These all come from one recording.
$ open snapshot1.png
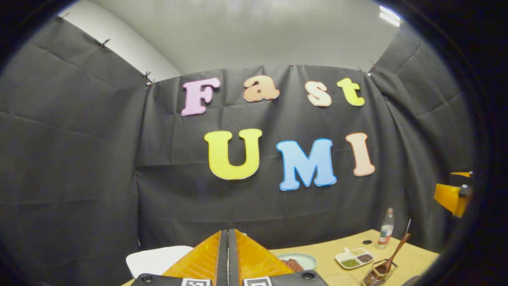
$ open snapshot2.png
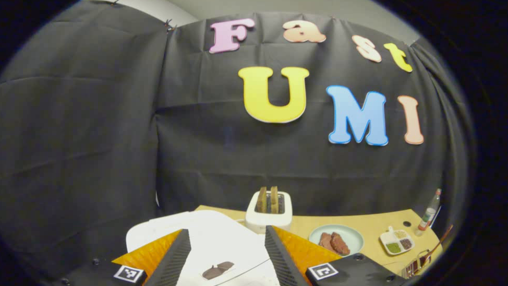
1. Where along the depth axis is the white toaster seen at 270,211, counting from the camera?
Its depth is about 46.3 cm.
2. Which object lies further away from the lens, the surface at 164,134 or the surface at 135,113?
The surface at 164,134 is more distant.
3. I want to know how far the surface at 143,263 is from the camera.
Maybe 5.9 cm.
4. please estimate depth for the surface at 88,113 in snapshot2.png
About 45.9 cm from the camera.
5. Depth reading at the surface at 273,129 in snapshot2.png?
Maybe 78.6 cm.
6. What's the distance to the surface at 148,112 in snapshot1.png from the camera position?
I'd estimate 113.5 cm.
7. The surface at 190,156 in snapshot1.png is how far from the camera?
97.8 cm from the camera.
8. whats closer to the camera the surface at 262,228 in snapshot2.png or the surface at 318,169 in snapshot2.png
Looks like the surface at 262,228 in snapshot2.png.
